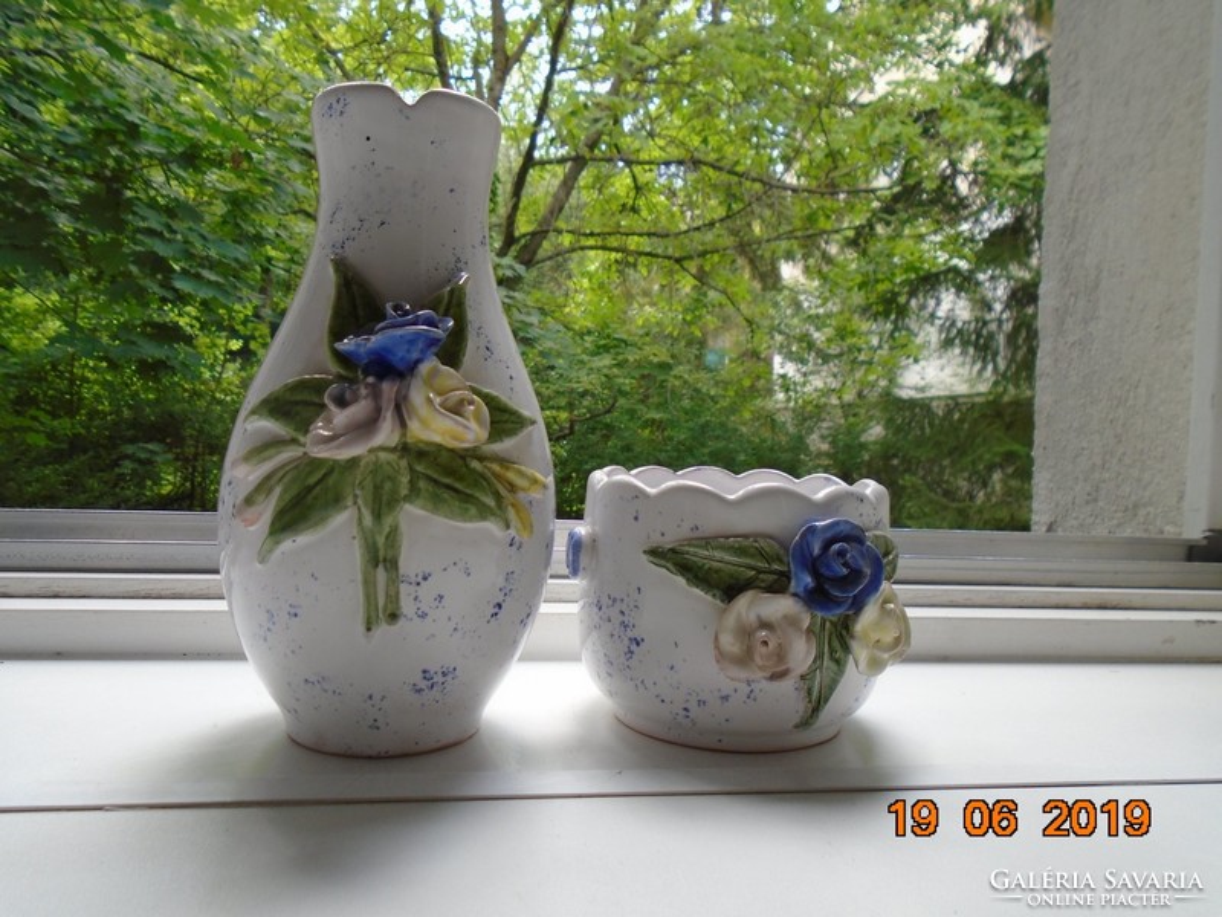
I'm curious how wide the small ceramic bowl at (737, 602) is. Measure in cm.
11.5 cm.
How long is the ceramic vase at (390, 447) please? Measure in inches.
8.0 in.
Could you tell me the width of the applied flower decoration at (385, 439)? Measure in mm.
104 mm.
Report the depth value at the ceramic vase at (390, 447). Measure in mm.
331 mm.
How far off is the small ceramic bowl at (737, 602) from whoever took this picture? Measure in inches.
14.1 in.
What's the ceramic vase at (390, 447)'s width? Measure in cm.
9.8 cm.
